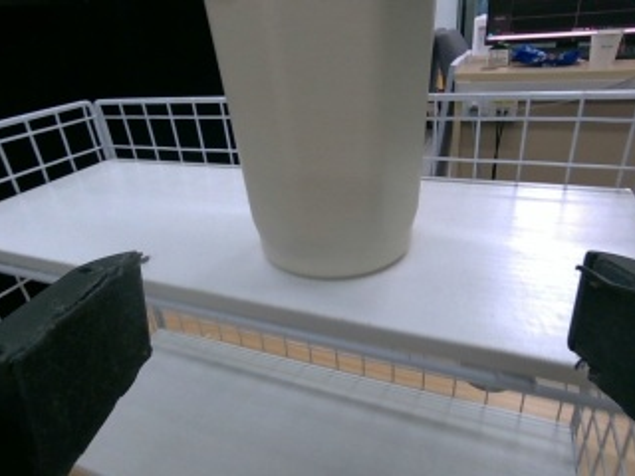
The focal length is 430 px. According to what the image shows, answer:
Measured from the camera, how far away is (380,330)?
17.3 centimetres

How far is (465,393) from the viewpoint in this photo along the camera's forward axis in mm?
356

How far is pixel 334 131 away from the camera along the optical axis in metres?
0.174

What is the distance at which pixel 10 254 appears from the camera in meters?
0.258

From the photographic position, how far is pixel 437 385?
36.6 cm

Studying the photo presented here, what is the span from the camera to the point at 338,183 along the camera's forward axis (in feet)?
0.606

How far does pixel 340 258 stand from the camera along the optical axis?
0.201 metres

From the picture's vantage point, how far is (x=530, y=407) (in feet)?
1.098

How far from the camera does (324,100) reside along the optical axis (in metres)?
0.168
